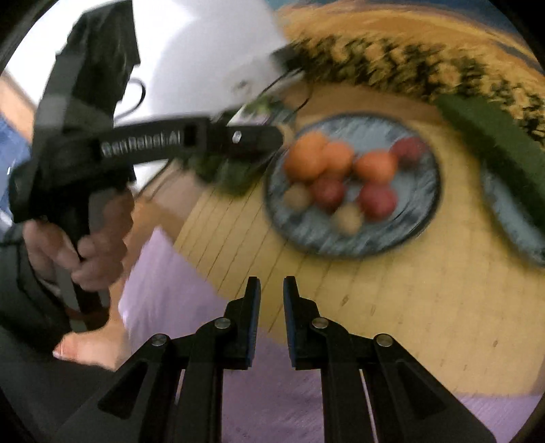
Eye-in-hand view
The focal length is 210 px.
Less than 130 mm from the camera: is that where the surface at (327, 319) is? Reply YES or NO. YES
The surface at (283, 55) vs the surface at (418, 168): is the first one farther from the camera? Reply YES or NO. YES
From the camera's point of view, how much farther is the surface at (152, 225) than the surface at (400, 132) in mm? 165
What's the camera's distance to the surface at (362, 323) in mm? 132
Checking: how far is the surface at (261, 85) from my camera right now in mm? 344
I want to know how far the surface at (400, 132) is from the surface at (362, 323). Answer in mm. 187
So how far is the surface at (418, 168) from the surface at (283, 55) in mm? 287
